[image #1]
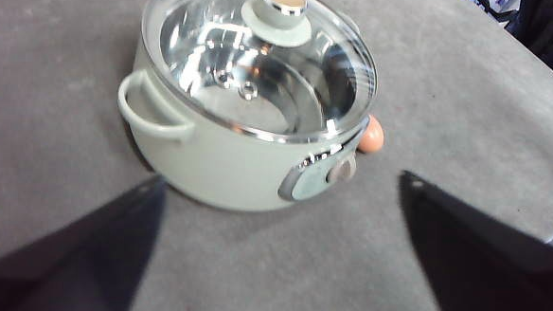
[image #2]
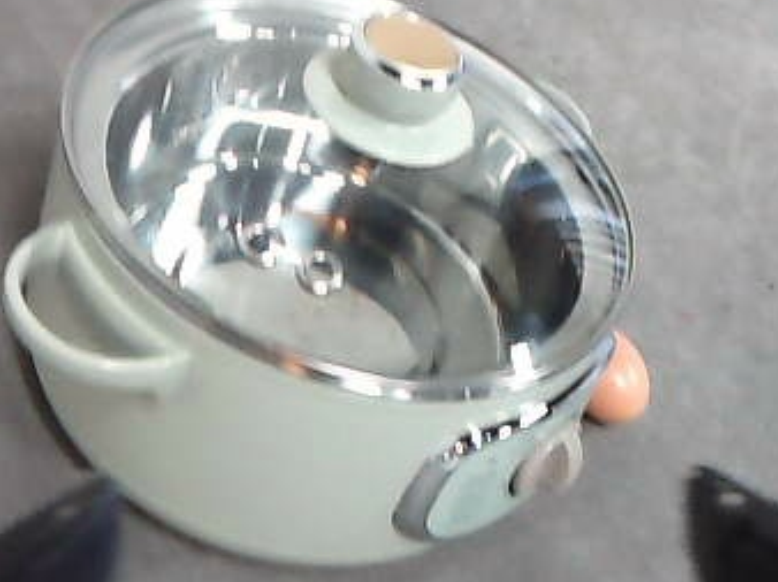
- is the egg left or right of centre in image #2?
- Right
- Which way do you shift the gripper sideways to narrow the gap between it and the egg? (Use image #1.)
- Right
